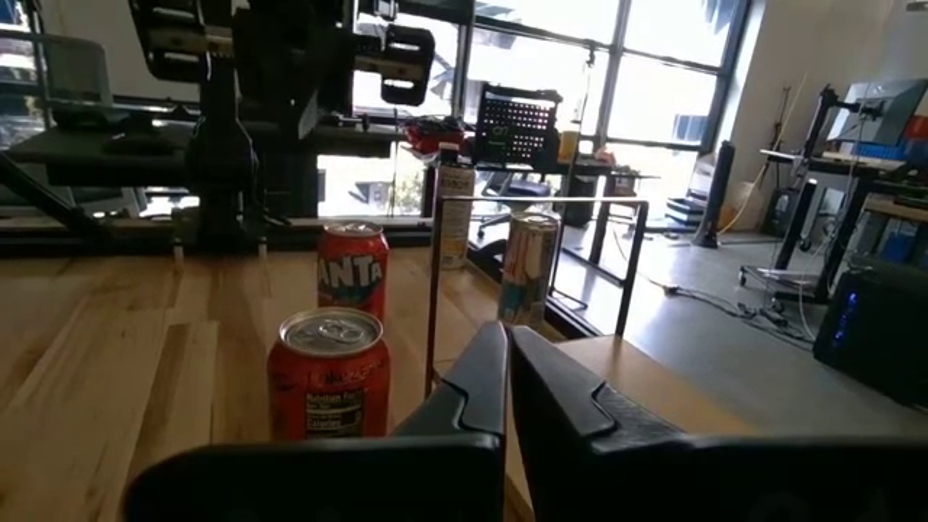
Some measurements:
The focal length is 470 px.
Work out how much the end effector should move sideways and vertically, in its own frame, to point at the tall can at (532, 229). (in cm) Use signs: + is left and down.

-5.0, 8.3

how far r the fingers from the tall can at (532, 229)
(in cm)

38.6

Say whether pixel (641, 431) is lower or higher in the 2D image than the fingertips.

lower

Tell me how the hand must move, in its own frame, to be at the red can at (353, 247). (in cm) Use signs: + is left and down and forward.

11.8, 7.7, 29.8

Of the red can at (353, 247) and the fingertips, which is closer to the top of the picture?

the red can at (353, 247)

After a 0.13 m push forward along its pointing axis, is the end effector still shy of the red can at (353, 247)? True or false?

true

